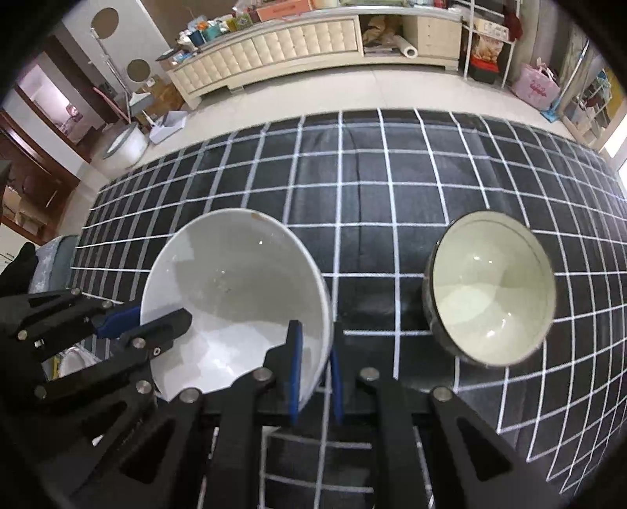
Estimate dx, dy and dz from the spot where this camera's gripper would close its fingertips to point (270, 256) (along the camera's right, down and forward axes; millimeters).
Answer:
(-26, -42, 6)

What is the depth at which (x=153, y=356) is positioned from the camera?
0.10 meters

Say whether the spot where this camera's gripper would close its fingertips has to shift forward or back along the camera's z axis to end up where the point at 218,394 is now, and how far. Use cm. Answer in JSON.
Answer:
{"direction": "back", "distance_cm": 6.1}

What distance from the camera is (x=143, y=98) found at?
0.91 metres

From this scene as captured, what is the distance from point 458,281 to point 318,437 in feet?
0.54

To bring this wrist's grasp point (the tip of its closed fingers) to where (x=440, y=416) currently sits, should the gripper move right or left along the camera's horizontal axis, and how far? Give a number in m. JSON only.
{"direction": "right", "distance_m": 0.036}

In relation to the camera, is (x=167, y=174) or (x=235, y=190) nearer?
(x=235, y=190)

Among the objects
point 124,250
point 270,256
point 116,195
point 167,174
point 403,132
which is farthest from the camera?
point 116,195

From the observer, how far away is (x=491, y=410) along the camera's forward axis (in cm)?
12.8

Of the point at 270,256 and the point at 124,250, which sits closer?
the point at 270,256

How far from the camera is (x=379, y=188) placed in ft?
0.70

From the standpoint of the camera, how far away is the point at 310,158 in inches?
9.62

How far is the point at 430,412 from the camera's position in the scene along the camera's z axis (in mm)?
60

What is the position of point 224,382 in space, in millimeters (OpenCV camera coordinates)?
(-57, 73, 130)

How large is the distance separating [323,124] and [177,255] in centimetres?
23.7

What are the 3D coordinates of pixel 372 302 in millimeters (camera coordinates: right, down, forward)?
(45, 28, 182)

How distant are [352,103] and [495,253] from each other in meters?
1.02

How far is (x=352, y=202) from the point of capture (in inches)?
8.49

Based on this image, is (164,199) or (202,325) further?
(164,199)

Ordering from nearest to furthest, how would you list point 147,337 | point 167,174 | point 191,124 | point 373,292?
point 147,337 < point 373,292 < point 167,174 < point 191,124

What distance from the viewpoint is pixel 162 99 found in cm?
107.3

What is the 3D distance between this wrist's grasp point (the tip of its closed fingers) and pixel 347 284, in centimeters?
7.0

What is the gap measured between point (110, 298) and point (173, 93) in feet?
5.63

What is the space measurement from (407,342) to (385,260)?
68 mm

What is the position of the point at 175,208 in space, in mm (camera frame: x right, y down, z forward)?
(-180, -74, 267)

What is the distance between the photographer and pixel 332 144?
0.25 metres

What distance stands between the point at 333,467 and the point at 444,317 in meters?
0.15
